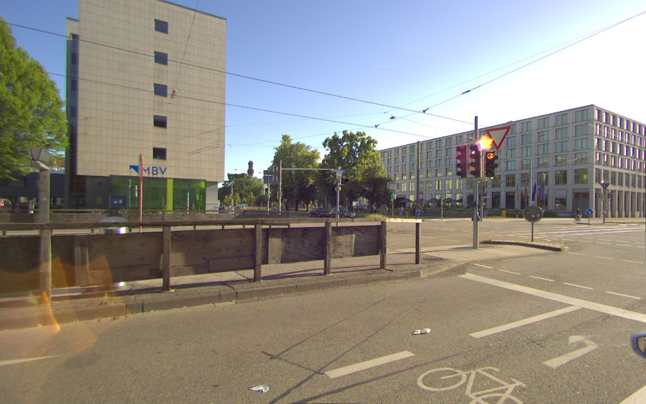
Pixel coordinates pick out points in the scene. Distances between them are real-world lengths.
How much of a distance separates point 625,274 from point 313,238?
706 cm

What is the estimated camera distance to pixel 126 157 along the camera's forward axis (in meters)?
34.1

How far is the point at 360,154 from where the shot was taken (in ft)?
225

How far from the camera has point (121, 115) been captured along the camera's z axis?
3390 cm

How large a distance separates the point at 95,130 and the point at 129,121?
3198mm

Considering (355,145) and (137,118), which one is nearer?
(137,118)

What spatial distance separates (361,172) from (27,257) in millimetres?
55272

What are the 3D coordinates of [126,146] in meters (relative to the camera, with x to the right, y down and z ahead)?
(-20.57, -5.69, 34.20)

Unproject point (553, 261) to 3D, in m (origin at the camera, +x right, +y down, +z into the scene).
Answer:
(6.07, 1.47, 8.83)

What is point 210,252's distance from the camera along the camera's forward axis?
540 centimetres

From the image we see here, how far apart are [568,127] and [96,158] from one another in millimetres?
87042

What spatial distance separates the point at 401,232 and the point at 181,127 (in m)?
29.4

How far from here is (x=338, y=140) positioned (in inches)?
2613

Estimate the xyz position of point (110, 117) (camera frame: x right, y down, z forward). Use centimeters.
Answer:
(-2174, -841, 3346)

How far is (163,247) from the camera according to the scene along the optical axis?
4.95m

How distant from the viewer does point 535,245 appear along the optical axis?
38.9 ft

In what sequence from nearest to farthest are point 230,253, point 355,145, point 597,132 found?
point 230,253 < point 355,145 < point 597,132

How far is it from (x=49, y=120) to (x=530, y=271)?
34.4m

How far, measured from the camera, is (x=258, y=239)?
5.80 meters

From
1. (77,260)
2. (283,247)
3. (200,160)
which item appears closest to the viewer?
(77,260)

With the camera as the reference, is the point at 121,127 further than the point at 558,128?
No

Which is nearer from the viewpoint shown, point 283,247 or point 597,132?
point 283,247

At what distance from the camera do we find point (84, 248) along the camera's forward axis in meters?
4.54
